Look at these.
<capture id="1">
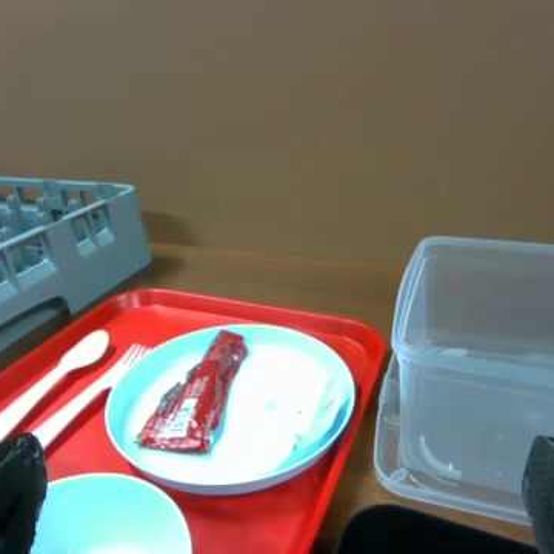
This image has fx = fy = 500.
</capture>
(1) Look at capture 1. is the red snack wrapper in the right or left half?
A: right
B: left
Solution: B
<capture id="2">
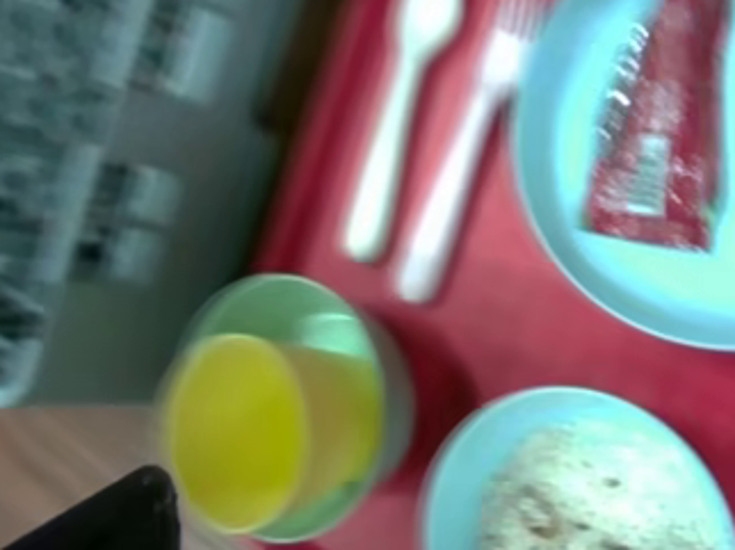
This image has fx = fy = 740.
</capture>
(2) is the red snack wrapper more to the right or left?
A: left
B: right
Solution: B
